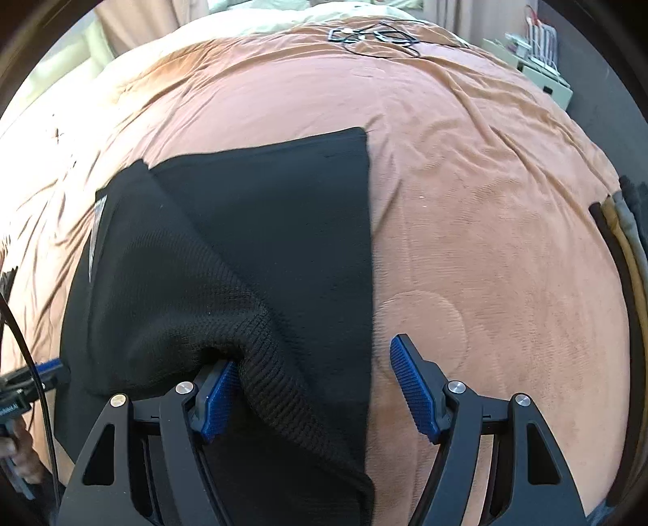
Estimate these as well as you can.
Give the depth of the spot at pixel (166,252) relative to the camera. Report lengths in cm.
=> Estimated at 13.9 centimeters.
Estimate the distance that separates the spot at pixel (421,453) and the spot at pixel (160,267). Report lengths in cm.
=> Approximately 18.6 centimeters.
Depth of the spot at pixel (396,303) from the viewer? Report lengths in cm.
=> Close to 15.5 centimeters.
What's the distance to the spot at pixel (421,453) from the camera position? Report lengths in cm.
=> About 11.5 centimeters from the camera.
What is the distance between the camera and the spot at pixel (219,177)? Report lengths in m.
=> It's 0.209 meters away.
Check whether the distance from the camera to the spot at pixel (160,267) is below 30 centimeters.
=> Yes
